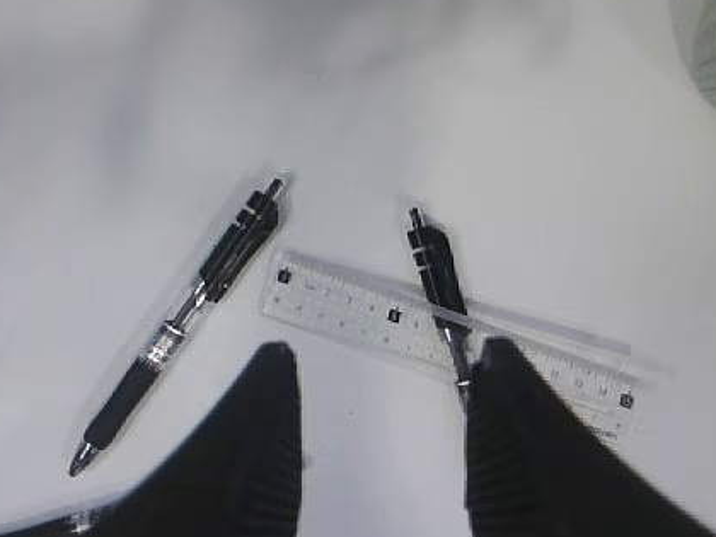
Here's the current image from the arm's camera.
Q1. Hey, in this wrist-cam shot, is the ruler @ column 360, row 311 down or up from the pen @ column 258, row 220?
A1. Down.

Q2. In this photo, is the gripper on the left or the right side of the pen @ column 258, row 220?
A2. Right.

